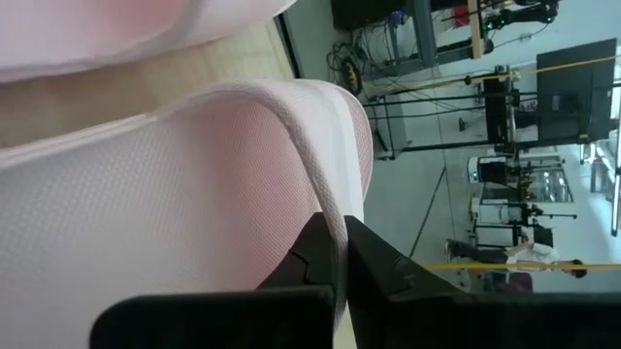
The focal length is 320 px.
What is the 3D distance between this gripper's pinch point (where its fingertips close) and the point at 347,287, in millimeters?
23

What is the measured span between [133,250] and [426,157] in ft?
13.14

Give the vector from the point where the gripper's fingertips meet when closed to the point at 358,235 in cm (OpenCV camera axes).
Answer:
(0.3, -0.3, -2.2)

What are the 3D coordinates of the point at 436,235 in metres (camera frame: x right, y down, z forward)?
(1.605, 0.751, 4.080)

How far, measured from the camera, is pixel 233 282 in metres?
0.15

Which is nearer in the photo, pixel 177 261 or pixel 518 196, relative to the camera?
pixel 177 261

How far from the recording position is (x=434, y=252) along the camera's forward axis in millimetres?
3946

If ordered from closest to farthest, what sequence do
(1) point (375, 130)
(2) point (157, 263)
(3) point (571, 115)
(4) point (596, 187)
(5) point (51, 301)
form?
(5) point (51, 301), (2) point (157, 263), (3) point (571, 115), (1) point (375, 130), (4) point (596, 187)

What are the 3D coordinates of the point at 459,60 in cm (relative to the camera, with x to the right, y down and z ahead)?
(102.7, -82.0, 218.7)

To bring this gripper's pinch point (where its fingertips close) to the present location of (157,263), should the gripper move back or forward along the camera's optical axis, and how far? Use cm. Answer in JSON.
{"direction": "forward", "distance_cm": 2.3}

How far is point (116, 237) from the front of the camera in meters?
0.12

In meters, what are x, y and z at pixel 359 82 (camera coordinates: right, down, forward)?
(0.349, -0.709, 2.353)

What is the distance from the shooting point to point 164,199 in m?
0.13

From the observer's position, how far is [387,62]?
2.46m

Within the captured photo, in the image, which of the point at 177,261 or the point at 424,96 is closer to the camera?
the point at 177,261

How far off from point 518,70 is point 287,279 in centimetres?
240.7

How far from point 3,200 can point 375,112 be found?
8.564ft

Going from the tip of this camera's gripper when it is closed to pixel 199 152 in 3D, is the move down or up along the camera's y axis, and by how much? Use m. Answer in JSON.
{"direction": "up", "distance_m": 0.030}

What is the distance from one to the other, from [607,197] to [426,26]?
4.03m

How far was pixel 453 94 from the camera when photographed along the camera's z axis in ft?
8.12

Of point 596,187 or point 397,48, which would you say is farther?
point 596,187

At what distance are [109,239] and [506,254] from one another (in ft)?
16.67

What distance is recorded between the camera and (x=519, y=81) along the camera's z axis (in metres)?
1.99

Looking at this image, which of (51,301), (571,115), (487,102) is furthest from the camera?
(487,102)

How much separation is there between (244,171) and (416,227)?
349.7cm

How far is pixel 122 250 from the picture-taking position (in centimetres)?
12.5

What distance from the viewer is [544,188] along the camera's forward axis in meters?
4.57
